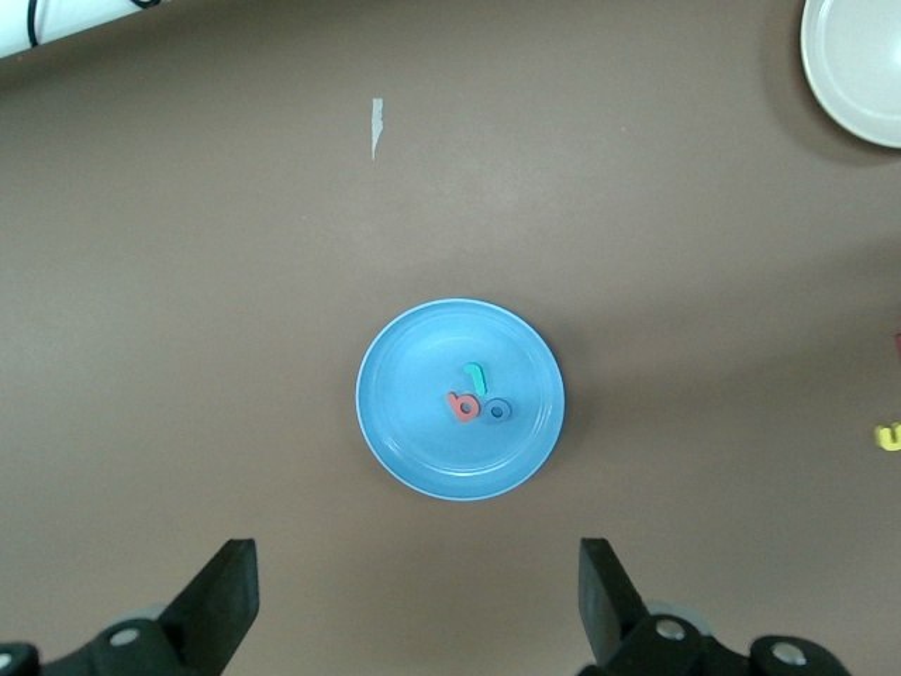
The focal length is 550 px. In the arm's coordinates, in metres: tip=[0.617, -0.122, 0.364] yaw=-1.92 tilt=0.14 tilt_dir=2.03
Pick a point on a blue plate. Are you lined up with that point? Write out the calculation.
Blue plate: pixel (407, 452)
Where the gripper would land: (482, 336)
Error right in the picture ~ -0.074 m
Error up in the picture ~ -0.115 m
Picture right, in the arm's axes = (cos(yaw), sin(yaw)) = (cos(-1.92), sin(-1.92)) = (-0.342, -0.940)
Picture up, in the arm's axes = (-sin(yaw), cos(yaw)) = (0.940, -0.342)
Move = error right * picture right + error up * picture up = -0.074 * (-0.342, -0.940) + (-0.115) * (0.940, -0.342) = (-0.083, 0.109) m
Goal = tip + move = (0.617, -0.122) + (-0.083, 0.109) = (0.534, -0.013) m
Length of the move = sqrt((-0.083)**2 + 0.109**2) = 0.137 m
Lined up (within 0.02 m)? 0.137 >= 0.02, so no
